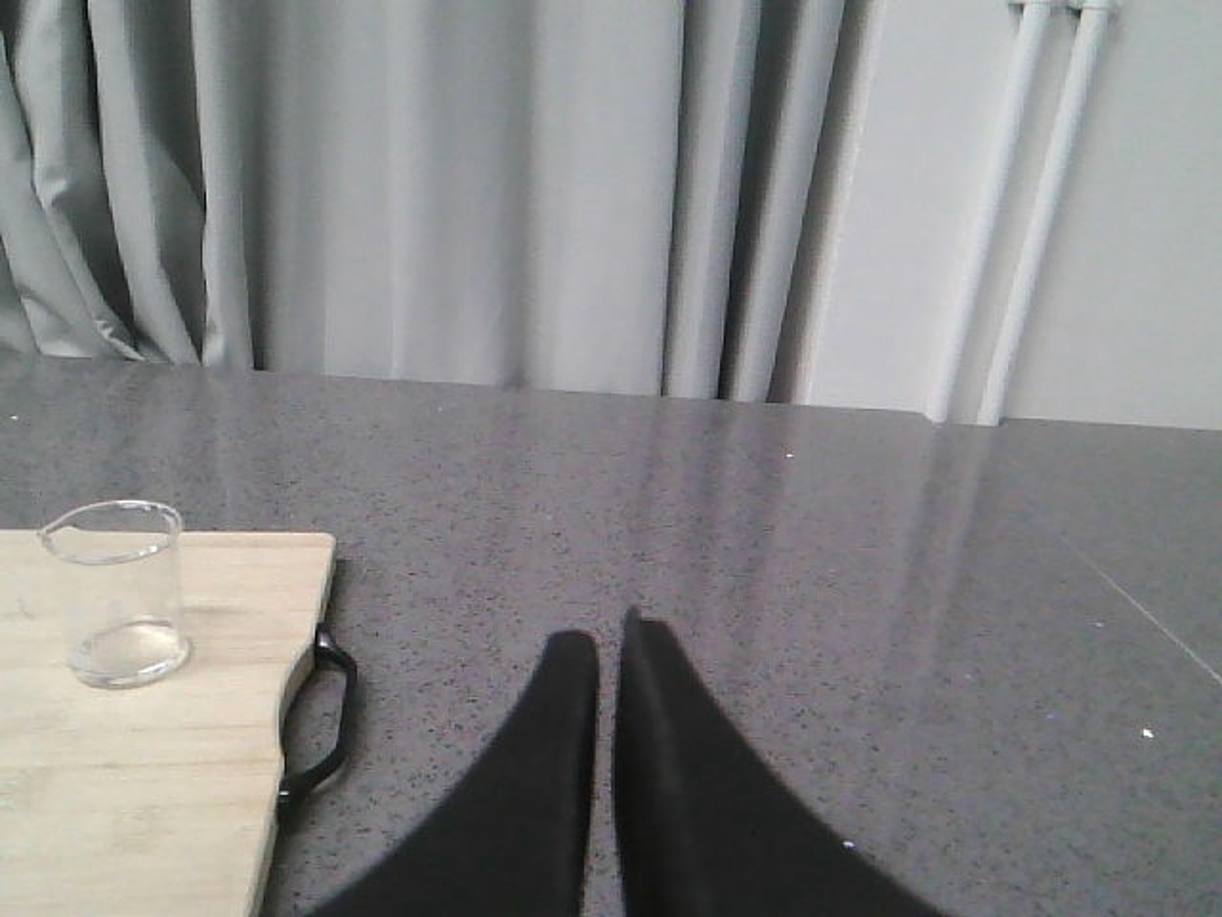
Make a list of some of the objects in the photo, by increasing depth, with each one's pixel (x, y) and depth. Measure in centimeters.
wooden board: [157, 799], 32.0 cm
clear glass cup: [115, 585], 36.2 cm

